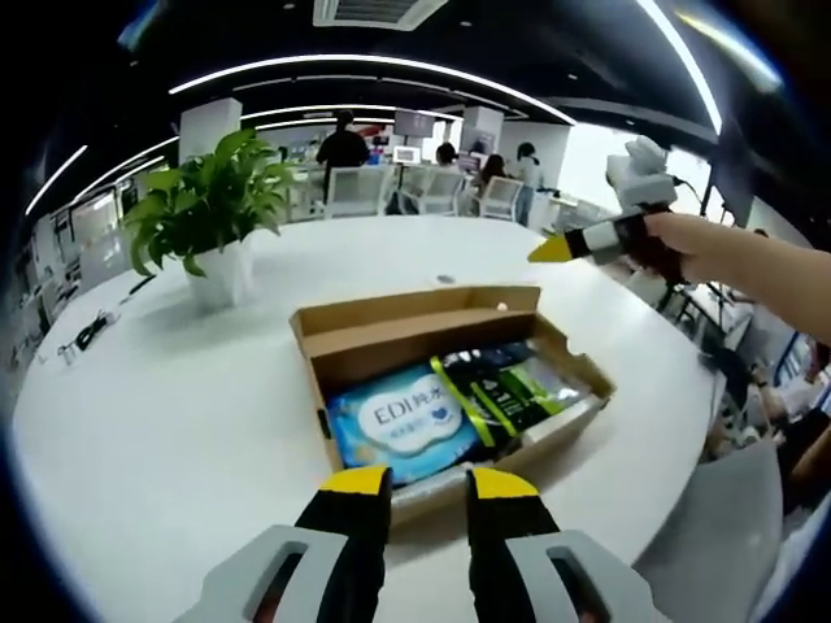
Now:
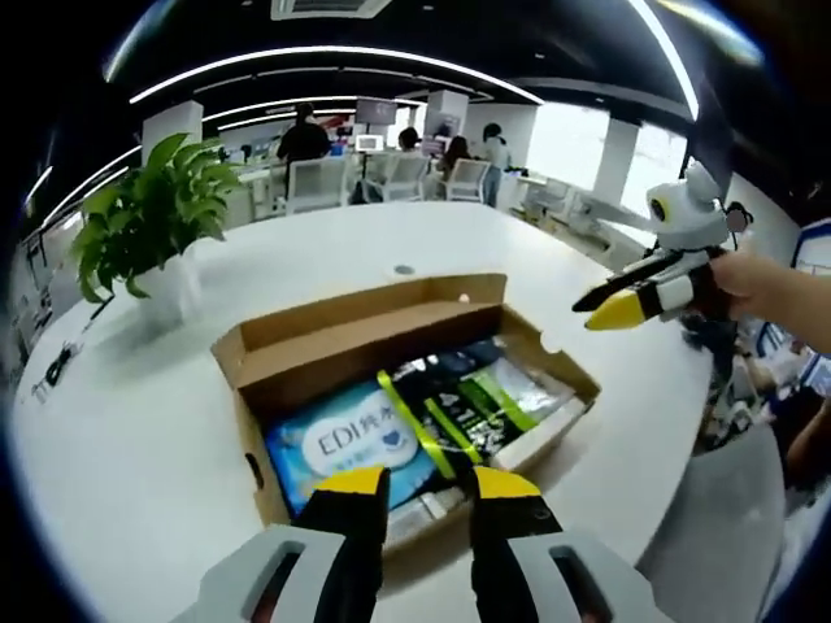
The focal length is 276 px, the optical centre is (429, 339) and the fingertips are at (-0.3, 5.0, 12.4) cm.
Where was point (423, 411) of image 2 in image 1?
[469, 392]
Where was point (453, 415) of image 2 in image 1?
[494, 397]
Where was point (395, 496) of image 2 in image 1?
[439, 463]
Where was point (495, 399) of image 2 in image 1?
[528, 387]
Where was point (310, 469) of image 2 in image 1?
[366, 436]
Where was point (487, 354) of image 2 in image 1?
[521, 353]
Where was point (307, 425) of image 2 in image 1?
[363, 398]
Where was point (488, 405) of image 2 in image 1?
[523, 392]
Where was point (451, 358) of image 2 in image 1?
[491, 353]
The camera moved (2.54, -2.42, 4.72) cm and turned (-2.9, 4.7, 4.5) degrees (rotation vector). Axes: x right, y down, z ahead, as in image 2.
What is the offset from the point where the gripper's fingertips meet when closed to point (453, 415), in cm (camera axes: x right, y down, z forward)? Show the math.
In image 1: (494, 397)
Lens distortion: small
Without the rotation = (494, 397) rotated by (2.9, -4.7, -4.5) degrees = (474, 377)
Disparity in y = 377 - 415 = -38 px
Pixels from centre = 377 - 339 = 38 px
Depth = (focal length * move down - pixels from centre * move ahead) / disparity = (276 * (-2.42) - 38 * 4.72) / (-38) = (-667.92 - 179.36) / (-38) = -847.28 / (-38) = 22.3 cm
Right of the camera: about 2.1 cm
Down from the camera: about 6.4 cm
Offset = (right, down, depth) - fingertips = (2.1, 6.4, 22.3) - (-0.3, 5.0, 12.4) = (2.4, 1.4, 9.9) cm
If I closed now, would that point be between the fingertips? no
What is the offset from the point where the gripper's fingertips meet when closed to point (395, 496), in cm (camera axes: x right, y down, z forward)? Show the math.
In image 1: (439, 463)
Lens distortion: too large to triangulate
Depth by eye: about 19.2 cm
Right of the camera: about -2.7 cm
Down from the camera: about 12.4 cm
Offset = (right, down, depth) - fingertips = (-2.7, 12.4, 19.2) - (-0.3, 5.0, 12.4) = (-2.4, 7.4, 6.8) cm
If I closed now, would that point be between the fingertips? no
